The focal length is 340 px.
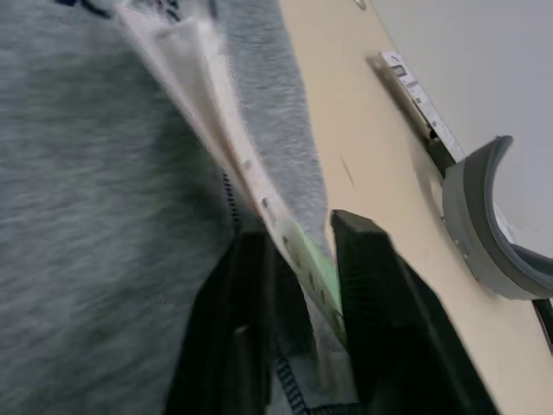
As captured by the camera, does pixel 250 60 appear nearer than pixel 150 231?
No

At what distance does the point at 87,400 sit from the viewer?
0.218 ft

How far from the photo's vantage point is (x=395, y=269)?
69 millimetres

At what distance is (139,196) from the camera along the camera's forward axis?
9.0 cm

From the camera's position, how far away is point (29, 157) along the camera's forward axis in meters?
0.08

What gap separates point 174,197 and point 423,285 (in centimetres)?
6.6

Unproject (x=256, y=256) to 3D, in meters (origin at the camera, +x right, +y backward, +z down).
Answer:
(-0.003, -0.074, 0.011)

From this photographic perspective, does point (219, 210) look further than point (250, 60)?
No

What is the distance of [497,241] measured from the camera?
0.28m

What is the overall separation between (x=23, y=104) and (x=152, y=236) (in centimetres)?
4.4

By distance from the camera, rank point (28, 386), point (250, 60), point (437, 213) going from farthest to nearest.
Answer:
point (437, 213)
point (250, 60)
point (28, 386)

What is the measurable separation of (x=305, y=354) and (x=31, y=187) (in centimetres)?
7.9

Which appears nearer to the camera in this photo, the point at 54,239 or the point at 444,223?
the point at 54,239

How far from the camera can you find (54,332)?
6.8 centimetres

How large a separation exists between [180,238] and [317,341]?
1.88 inches

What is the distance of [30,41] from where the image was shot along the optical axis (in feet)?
0.29

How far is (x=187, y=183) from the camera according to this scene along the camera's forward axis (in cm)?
9.9

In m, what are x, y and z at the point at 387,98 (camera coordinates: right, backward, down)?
(0.120, -0.353, -0.112)

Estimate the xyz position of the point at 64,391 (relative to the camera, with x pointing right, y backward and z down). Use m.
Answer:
(-0.040, -0.065, 0.036)

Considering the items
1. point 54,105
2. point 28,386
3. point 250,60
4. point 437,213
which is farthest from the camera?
point 437,213

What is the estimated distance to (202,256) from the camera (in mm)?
93
